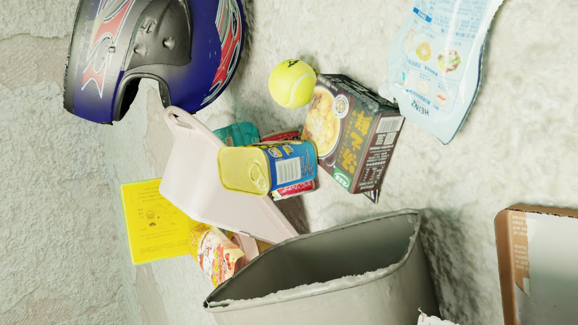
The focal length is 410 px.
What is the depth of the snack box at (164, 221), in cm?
83.3
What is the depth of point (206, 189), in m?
0.588
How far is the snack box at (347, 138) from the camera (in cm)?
49.5
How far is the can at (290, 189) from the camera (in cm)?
60.2
